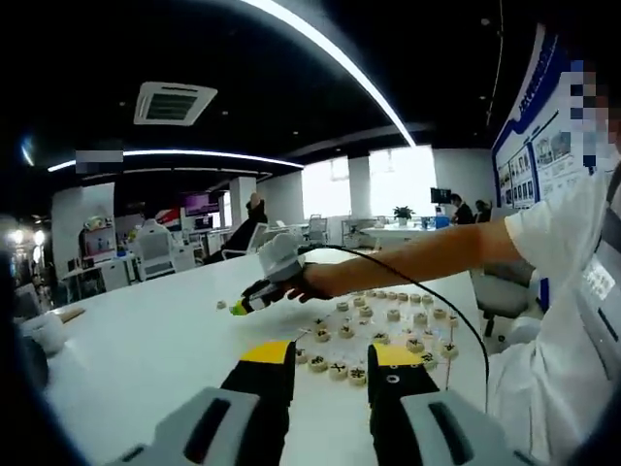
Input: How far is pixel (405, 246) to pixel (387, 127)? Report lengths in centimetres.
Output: 449 centimetres
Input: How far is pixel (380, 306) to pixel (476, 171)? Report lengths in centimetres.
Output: 489 centimetres
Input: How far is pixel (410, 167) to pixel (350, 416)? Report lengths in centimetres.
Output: 509 centimetres
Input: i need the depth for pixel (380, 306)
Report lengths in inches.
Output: 17 inches
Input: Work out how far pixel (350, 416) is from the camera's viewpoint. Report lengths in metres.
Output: 0.17 metres
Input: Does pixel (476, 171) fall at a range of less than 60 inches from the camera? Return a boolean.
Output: false
